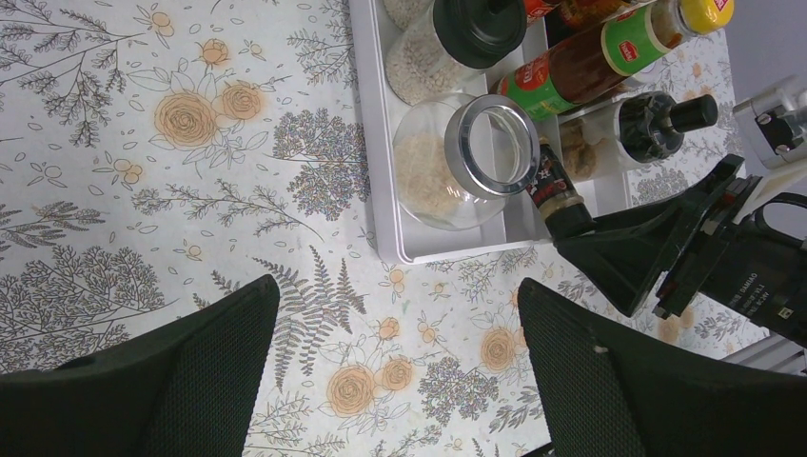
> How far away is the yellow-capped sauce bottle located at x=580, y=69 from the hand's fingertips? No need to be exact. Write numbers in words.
twenty-five centimetres
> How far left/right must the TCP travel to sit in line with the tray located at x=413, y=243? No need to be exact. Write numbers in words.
right: one centimetre
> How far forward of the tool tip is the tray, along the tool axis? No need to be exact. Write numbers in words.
fourteen centimetres
